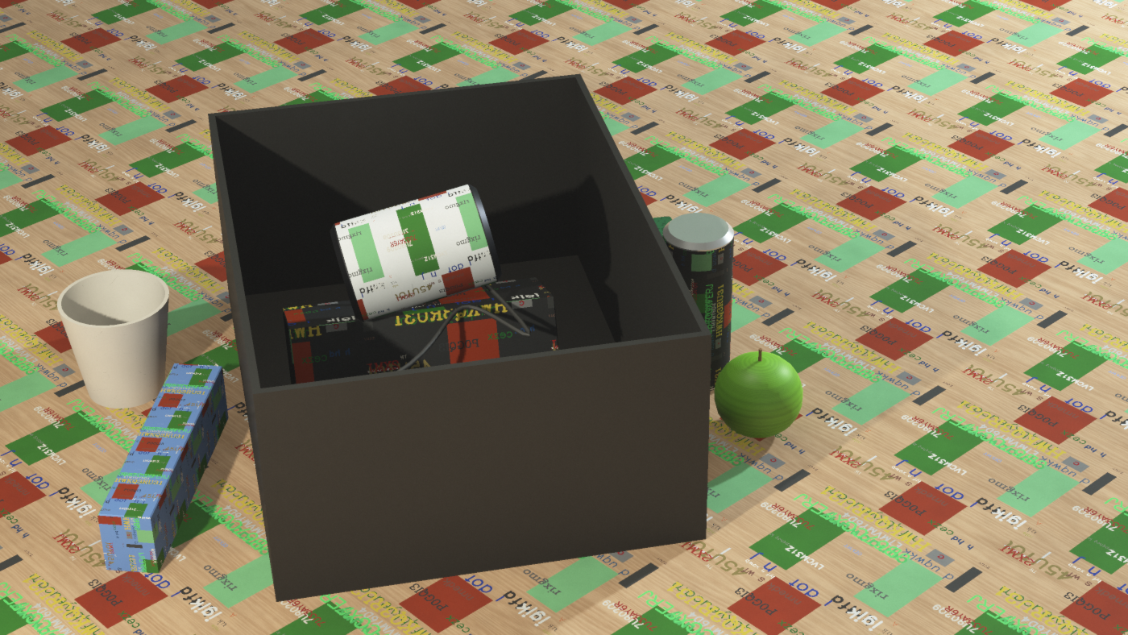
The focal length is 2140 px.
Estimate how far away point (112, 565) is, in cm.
147.0
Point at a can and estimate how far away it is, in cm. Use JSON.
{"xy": [416, 252], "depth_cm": 151.5}
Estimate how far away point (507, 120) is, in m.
1.735
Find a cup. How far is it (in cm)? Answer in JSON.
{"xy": [119, 350], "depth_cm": 160.1}
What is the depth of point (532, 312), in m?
1.582
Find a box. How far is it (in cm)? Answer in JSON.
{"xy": [163, 469], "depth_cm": 149.0}
